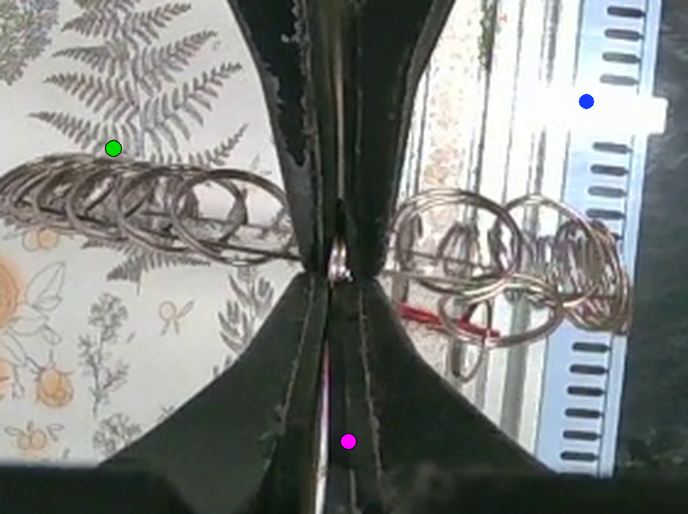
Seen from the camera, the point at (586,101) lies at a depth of 46.1 centimeters.
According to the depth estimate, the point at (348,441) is 8.4 centimeters from the camera.
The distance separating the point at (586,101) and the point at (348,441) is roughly 40.6 centimeters.
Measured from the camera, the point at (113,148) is 45.2 centimeters away.
